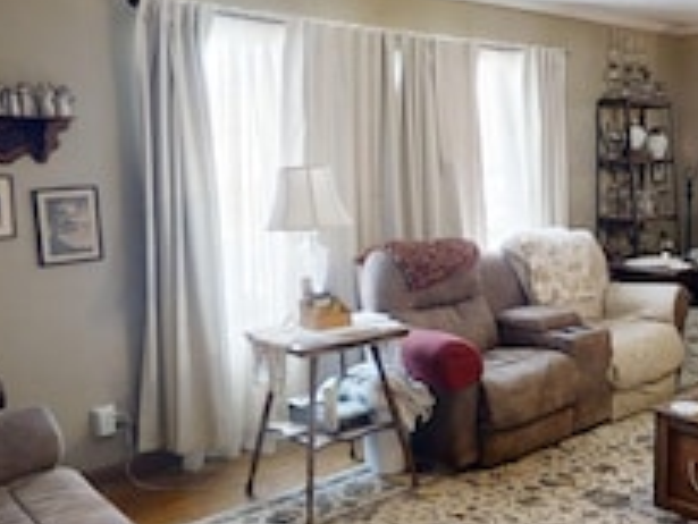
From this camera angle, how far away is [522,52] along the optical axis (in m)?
4.86

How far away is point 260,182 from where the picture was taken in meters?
4.00

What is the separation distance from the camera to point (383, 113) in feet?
14.1

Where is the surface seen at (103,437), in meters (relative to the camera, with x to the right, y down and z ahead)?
(-0.96, 0.73, 3.77)

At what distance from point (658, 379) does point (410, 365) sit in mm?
1538

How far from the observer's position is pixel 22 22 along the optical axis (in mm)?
3416

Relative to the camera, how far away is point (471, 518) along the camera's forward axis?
3037 mm

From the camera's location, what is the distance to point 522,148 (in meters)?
4.93

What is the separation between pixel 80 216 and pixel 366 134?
139 cm

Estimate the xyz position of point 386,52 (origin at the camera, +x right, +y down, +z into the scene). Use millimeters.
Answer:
(242, -1102, 4258)

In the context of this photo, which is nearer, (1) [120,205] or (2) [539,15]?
(1) [120,205]

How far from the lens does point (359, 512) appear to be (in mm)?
3217

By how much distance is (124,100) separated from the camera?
3.68 metres

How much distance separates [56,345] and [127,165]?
79cm

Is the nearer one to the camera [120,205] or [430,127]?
[120,205]

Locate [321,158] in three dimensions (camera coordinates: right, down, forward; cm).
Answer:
(-8, -52, 411)

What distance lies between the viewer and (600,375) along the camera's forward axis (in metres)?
3.85

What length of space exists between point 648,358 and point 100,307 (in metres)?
2.60

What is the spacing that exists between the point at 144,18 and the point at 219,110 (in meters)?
0.51

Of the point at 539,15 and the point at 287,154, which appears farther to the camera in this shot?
the point at 539,15

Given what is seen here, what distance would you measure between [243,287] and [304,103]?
923 millimetres
